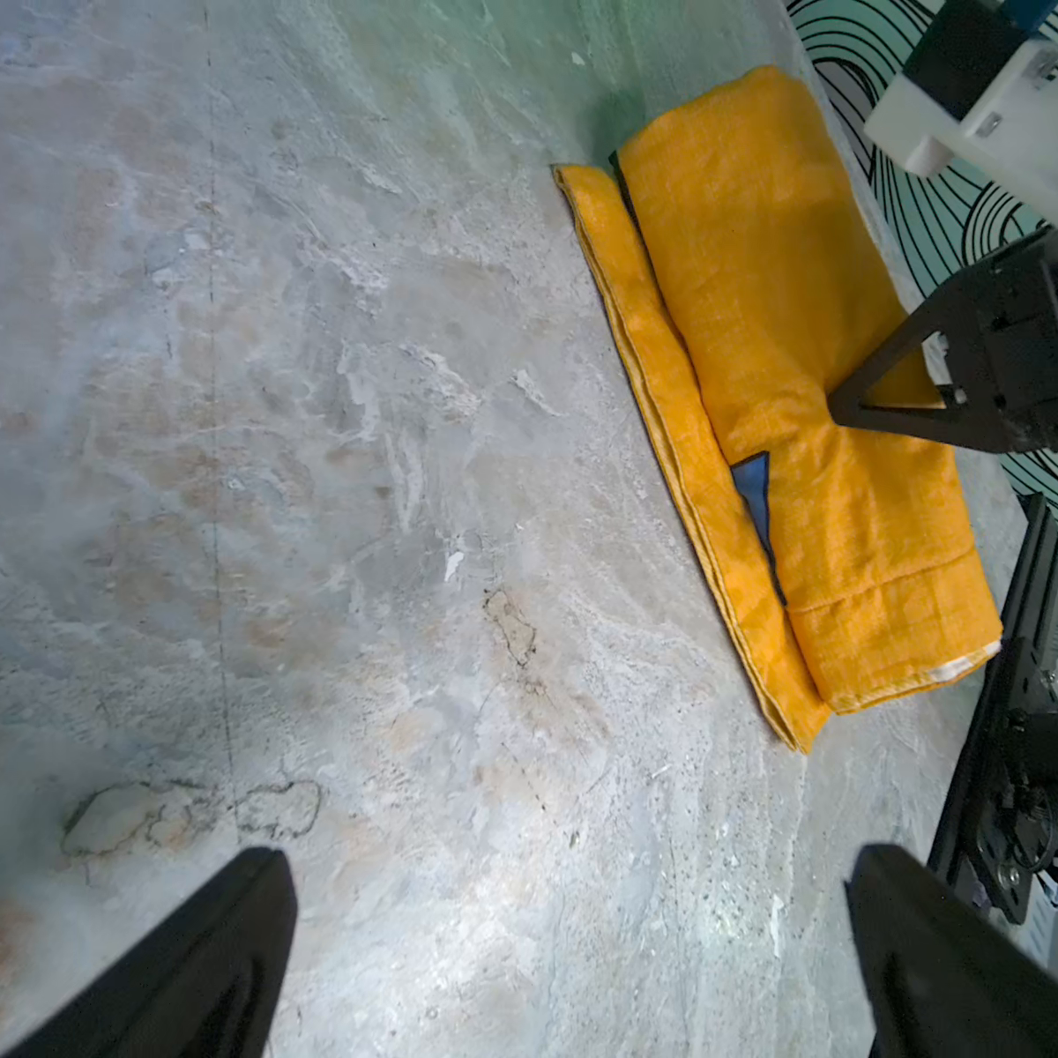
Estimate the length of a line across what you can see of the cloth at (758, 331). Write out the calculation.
Physical span ≈ 28.9 cm
Opposite edges: (668, 113), (907, 693)
Apparent span = √((907 - 668)² + (693 - 113)²) = 627 px
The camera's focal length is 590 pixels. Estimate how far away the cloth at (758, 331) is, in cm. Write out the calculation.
Depth = focal length × physical span / apparent span = 590 × 28.9 / 627 = 27.2 cm
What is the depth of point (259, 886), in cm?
8.6
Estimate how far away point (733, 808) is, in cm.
25.5
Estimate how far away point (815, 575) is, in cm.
28.9
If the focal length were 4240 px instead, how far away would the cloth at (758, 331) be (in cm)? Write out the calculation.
Depth = focal length × physical span / apparent span = 4240 × 28.9 / 627 = 195.4 cm
